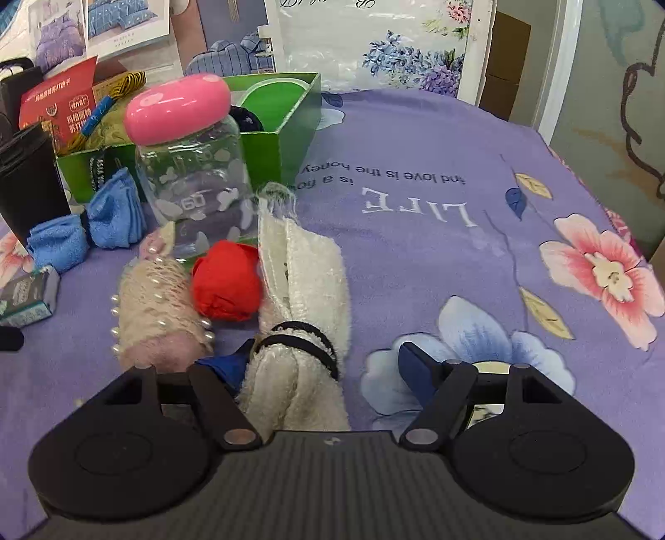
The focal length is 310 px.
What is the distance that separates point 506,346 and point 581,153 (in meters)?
0.608

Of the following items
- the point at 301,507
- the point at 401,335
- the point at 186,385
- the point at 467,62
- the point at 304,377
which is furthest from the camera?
the point at 467,62

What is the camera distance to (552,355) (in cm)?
15.4

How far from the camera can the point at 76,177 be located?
0.244 meters

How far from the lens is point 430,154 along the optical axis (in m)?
0.328

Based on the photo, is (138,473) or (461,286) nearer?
(138,473)

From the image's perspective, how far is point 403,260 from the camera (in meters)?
0.212

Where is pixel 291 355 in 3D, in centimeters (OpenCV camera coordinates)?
(-1.6, 3.3, 11.5)

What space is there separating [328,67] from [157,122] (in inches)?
15.29

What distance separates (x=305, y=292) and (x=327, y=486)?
0.103 metres

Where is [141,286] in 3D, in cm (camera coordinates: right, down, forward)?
(-9.9, 0.9, 13.9)

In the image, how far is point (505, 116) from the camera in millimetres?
1194

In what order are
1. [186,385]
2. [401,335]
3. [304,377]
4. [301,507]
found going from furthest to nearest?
[401,335]
[304,377]
[186,385]
[301,507]

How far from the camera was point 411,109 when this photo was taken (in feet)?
1.371

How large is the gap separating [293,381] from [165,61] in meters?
0.579

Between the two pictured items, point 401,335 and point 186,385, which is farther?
point 401,335

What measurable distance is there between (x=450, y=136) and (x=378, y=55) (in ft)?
0.592

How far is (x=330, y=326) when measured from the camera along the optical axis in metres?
0.138

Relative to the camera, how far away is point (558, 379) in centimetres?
14.2

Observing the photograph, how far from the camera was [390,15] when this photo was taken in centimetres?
34.4

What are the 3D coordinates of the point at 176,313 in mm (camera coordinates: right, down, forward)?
(-74, 21, 132)

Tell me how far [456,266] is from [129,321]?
0.679 feet

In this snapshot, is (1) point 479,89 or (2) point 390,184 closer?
(2) point 390,184
